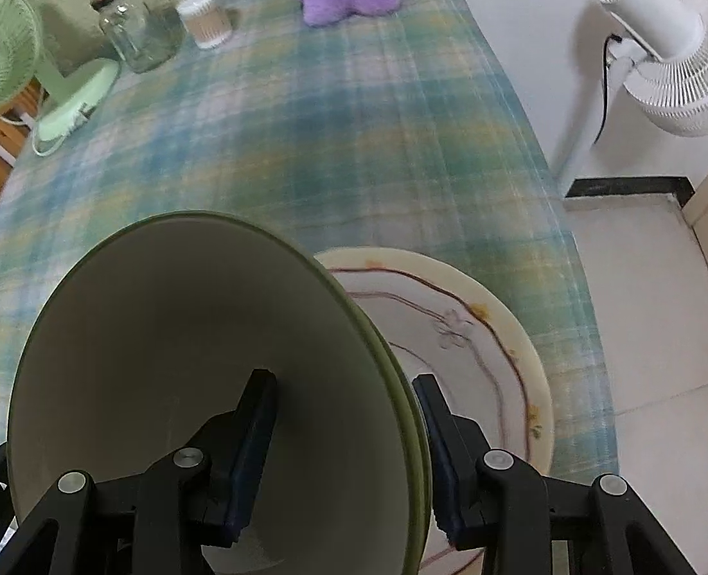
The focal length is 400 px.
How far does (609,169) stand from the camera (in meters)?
0.926

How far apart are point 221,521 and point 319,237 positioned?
0.240 meters

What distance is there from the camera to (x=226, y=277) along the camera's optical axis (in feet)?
0.332

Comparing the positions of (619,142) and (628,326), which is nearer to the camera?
(619,142)

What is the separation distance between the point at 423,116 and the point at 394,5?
0.657ft

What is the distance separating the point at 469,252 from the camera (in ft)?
0.870

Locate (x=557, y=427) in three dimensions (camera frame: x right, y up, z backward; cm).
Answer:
(12.6, -8.6, -21.1)

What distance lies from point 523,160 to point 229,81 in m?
0.324

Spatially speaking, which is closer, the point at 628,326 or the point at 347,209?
the point at 347,209

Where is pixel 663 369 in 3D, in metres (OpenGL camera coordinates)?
(0.855, -0.227, -0.827)

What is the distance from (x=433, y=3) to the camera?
0.395 meters

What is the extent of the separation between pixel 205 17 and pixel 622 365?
1157mm

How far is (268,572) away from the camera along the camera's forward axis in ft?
0.346

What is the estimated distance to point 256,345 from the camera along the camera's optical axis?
11.4 cm

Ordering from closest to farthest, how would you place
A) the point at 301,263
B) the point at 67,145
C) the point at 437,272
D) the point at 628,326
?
the point at 301,263 → the point at 437,272 → the point at 67,145 → the point at 628,326

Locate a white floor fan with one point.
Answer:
(679, 42)

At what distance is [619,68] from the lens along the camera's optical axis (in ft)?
1.410

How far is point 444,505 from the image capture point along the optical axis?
0.235ft
